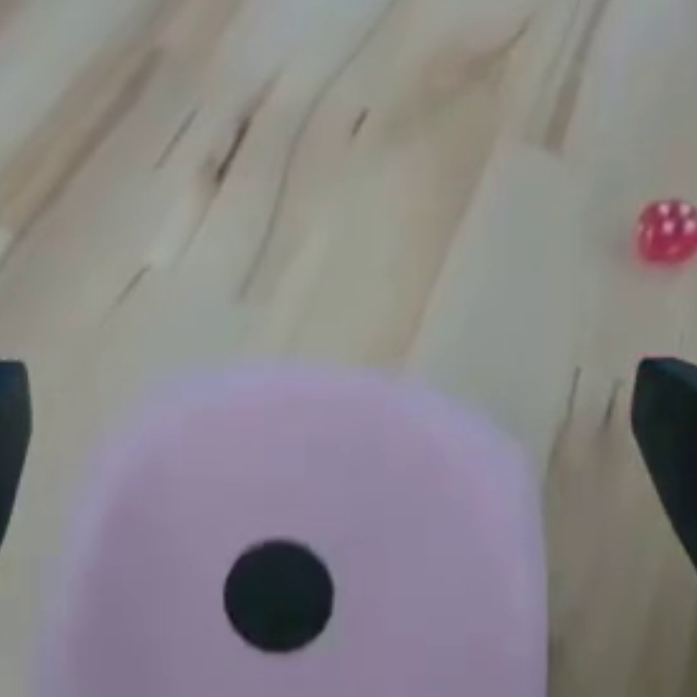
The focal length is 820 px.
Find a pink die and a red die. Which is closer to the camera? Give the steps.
Pink die: pixel (305, 558), depth ≈ 12.9 cm
Red die: pixel (672, 224), depth ≈ 23.3 cm
Depths: 12.9 < 23.3
Closer to the camera: pink die
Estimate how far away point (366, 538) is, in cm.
13.0
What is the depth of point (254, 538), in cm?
13.1
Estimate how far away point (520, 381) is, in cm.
22.5
